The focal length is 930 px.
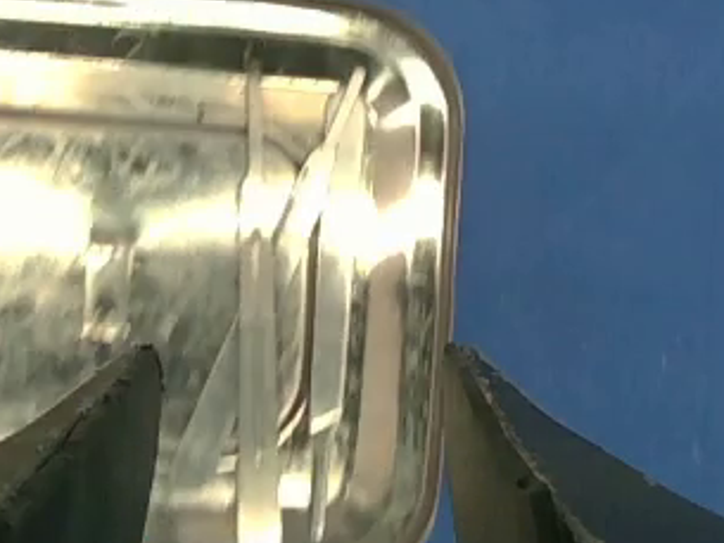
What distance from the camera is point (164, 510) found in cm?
26.0

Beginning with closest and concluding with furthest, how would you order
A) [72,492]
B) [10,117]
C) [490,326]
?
1. [72,492]
2. [10,117]
3. [490,326]

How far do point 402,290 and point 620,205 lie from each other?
0.070 m

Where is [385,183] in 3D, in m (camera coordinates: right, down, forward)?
(0.007, -0.025, 0.261)

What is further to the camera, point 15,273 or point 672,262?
point 672,262

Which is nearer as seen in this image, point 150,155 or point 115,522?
point 115,522

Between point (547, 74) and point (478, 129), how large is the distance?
26 mm

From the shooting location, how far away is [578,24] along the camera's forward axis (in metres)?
0.267

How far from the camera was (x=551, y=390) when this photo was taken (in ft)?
0.900

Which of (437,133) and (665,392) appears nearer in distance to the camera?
(437,133)

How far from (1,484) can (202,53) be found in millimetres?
182

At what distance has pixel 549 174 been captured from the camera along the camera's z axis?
0.883 feet

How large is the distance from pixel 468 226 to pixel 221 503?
10.4 cm

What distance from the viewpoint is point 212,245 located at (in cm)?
25.7

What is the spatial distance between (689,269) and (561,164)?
51 mm

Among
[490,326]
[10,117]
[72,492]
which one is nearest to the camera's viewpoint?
[72,492]

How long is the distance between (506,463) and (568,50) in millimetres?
195

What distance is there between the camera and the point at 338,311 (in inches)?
10.32

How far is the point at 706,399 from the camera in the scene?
0.282 metres

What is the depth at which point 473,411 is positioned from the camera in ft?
0.383

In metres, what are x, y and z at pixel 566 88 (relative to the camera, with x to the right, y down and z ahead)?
(0.060, -0.054, 0.268)

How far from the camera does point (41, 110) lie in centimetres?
24.8

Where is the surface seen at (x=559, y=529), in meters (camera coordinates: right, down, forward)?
(0.016, 0.022, 0.079)
